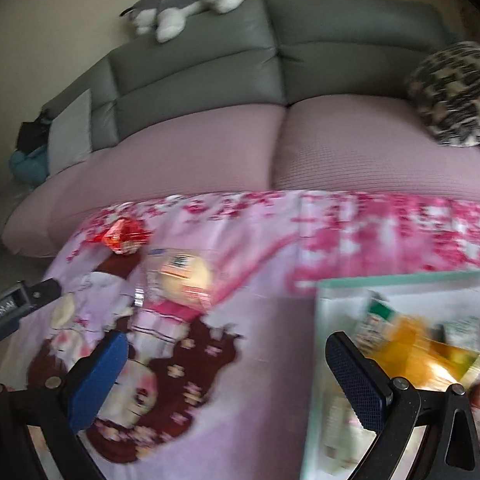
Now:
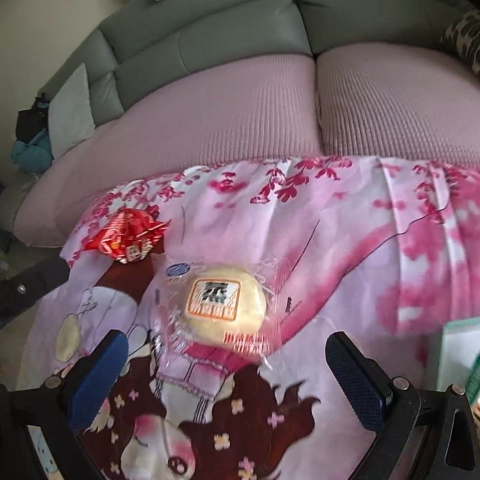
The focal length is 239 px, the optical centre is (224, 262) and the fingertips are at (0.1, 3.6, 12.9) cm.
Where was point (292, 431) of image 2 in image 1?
[224, 359]
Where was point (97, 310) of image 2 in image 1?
[92, 288]
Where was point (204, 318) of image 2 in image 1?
[171, 287]
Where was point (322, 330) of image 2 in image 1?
[244, 293]
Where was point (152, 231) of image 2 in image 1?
[140, 236]
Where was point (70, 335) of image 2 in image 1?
[66, 308]
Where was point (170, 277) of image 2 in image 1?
[150, 263]
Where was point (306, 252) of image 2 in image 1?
[241, 248]
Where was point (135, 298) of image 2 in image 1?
[123, 278]
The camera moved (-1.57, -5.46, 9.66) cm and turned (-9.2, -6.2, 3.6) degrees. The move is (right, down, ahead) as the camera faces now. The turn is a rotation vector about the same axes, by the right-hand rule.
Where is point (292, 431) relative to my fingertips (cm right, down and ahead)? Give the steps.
In image 1: (224, 359)
Lens distortion: too large to triangulate
Estimated depth ~ 12.1 cm
Right of the camera ~ 4.3 cm
Down from the camera ~ 10.9 cm
Offset = (right, down, depth) - fingertips = (4.3, 10.9, 12.1) - (0.1, 3.6, 12.9) = (4.2, 7.3, -0.8) cm
Would closing now pinch that exact spot? no
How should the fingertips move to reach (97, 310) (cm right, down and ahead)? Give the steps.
In image 1: (92, 288)
Lens distortion: large, but it has little effect on this depth
Without the rotation = (92, 288) rotated by (9.2, 6.2, -3.6) degrees = (125, 256)
Disparity in y = 256 - 310 = -54 px
Pixels from centre = 256 - 262 = -6 px
Depth = (focal length * move down - pixels from centre * move ahead) / disparity = (239 * (-5.46) - (-6) * 9.66) / (-54) = (-1304.94 - (-57.96)) / (-54) = -1246.98 / (-54) = 23.1 cm
Right of the camera ~ -14.0 cm
Down from the camera ~ 5.3 cm
Offset = (right, down, depth) - fingertips = (-14.0, 5.3, 23.1) - (0.1, 3.6, 12.9) = (-14.1, 1.7, 10.2) cm
Would closing now pinch that exact spot? no
